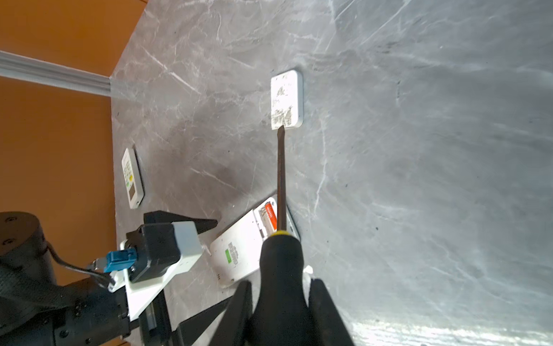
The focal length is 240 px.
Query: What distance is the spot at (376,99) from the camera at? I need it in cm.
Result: about 19.3 centimeters
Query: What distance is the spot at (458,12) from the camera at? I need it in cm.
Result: about 15.4 centimeters
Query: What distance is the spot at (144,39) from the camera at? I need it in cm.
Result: about 55.9 centimeters
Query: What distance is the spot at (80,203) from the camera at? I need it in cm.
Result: about 65.6 centimeters
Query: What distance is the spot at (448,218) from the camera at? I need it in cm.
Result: about 16.2 centimeters
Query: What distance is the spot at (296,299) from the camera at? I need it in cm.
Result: about 7.8 centimeters
